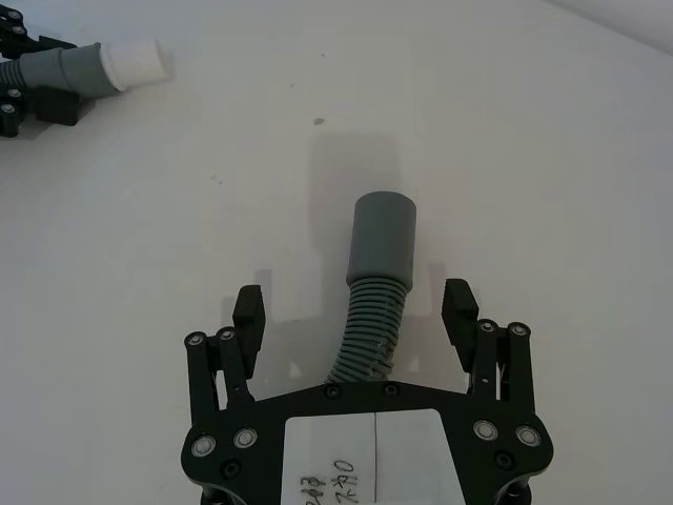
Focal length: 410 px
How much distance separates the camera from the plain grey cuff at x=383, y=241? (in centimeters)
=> 15.1 cm
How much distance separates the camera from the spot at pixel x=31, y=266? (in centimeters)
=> 18.0 cm
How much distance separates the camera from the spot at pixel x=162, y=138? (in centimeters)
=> 20.1 cm
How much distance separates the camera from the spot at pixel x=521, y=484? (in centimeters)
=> 9.9 cm
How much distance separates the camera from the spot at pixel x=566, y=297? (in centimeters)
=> 17.1 cm
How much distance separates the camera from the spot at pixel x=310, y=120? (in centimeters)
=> 20.2 cm
